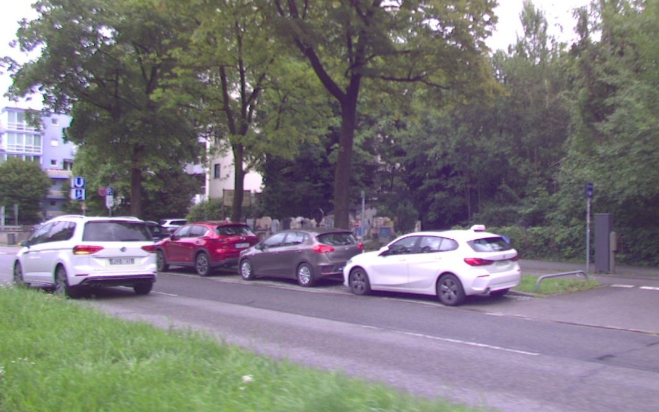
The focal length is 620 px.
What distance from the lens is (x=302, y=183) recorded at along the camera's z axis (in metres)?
43.9

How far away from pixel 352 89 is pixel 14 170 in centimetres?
7686

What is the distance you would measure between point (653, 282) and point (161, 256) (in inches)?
426

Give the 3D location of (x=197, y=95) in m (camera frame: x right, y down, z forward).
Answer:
(-5.35, -4.45, 26.57)

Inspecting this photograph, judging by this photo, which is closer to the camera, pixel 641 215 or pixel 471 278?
pixel 471 278

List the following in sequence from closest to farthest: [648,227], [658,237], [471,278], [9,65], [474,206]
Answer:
[471,278], [658,237], [648,227], [9,65], [474,206]

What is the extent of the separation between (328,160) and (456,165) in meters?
9.28

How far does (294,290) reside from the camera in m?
15.2

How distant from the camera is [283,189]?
42276 mm

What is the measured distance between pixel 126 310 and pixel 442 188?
28997 millimetres

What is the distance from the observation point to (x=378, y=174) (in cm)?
4416

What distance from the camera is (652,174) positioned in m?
15.5

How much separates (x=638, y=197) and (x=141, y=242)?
1486 centimetres

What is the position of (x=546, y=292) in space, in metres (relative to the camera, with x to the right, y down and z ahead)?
(4.68, 1.83, 12.78)

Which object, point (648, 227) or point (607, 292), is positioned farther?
point (648, 227)

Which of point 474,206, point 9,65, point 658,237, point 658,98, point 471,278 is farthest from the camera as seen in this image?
point 474,206

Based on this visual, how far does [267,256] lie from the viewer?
1701 cm

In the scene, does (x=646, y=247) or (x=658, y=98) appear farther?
(x=646, y=247)

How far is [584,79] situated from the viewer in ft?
84.3

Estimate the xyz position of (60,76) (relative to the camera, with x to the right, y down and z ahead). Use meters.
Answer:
(-11.19, -5.33, 27.97)

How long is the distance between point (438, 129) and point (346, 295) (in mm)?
21903

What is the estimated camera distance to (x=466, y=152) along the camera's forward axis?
36.1m

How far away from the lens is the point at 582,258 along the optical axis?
19894 mm
